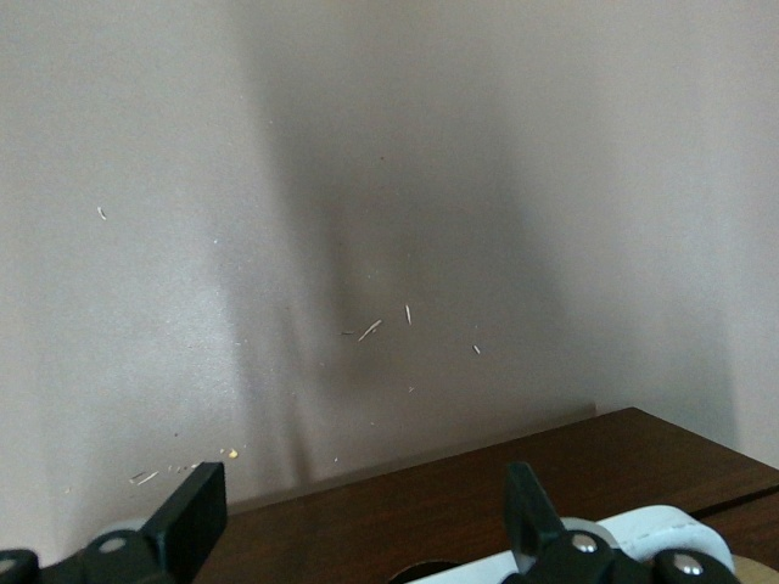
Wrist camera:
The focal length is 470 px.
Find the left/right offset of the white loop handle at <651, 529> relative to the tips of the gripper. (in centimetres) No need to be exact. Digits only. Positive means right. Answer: 9
